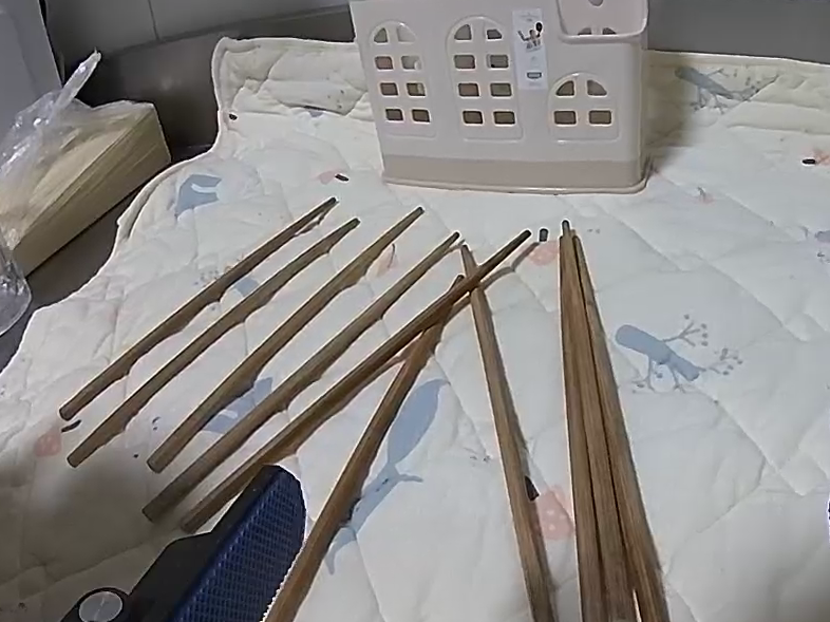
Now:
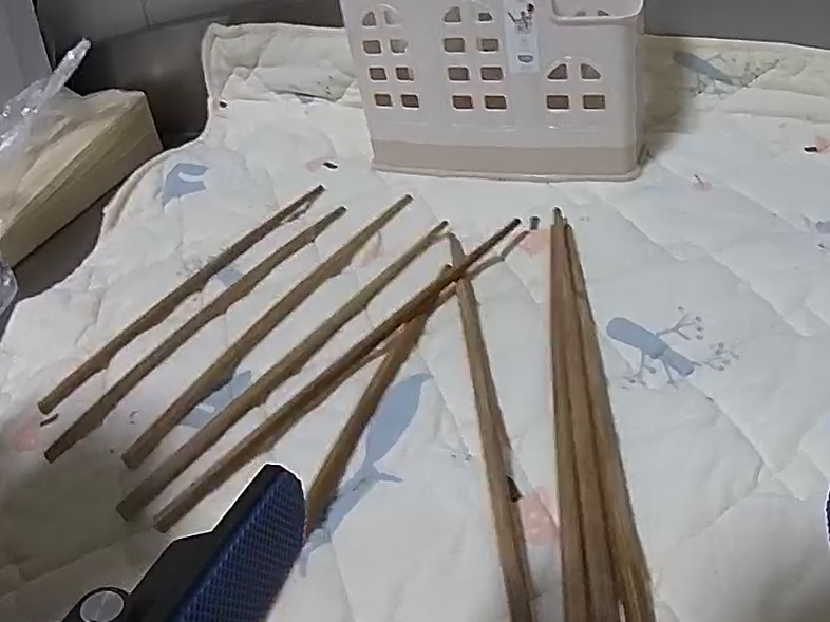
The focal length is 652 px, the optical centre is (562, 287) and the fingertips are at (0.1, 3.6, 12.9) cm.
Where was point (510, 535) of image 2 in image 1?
[529, 532]
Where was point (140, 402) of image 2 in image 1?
[163, 409]
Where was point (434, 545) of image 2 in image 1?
[456, 541]
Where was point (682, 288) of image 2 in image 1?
[686, 296]
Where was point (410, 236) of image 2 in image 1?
[423, 247]
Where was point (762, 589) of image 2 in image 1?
[768, 579]
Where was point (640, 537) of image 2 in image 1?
[651, 531]
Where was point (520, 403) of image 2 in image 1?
[534, 407]
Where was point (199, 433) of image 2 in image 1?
[222, 438]
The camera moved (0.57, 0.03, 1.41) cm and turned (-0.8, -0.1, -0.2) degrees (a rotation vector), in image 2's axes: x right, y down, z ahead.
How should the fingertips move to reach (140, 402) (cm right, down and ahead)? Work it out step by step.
In image 1: (163, 409)
Lens distortion: too large to triangulate
Estimated depth: about 27.0 cm
Right of the camera: about -20.9 cm
Down from the camera: about 5.7 cm
Offset = (right, down, depth) - fingertips = (-20.9, 5.7, 27.0) - (0.1, 3.6, 12.9) = (-21.0, 2.1, 14.1) cm
Between the fingers? no
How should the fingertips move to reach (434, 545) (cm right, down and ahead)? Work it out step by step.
In image 1: (456, 541)
Lens distortion: too large to triangulate
Estimated depth: about 20.9 cm
Right of the camera: about -4.4 cm
Down from the camera: about 8.9 cm
Offset = (right, down, depth) - fingertips = (-4.4, 8.9, 20.9) - (0.1, 3.6, 12.9) = (-4.5, 5.3, 8.0) cm
Between the fingers? no
